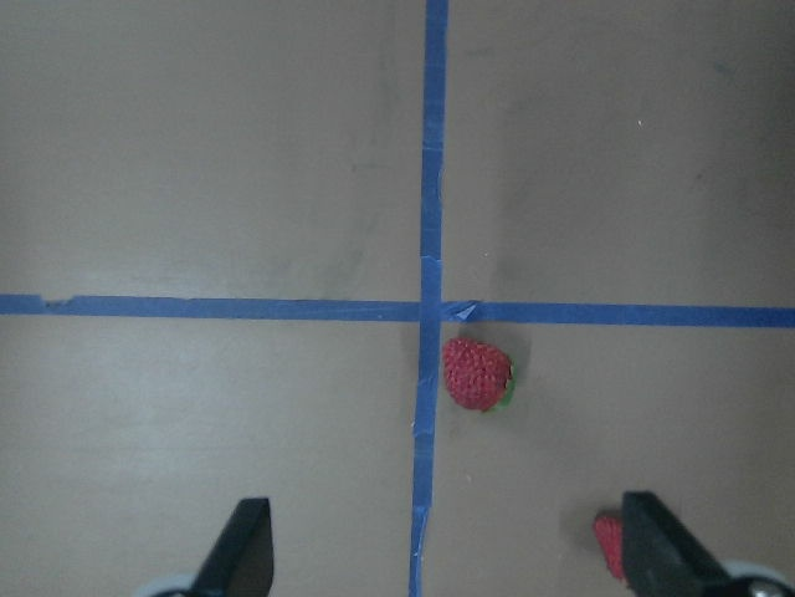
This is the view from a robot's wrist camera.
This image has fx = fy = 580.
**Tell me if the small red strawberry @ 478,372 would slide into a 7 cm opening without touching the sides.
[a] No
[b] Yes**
b

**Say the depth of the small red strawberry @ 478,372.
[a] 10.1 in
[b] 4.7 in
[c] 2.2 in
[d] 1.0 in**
a

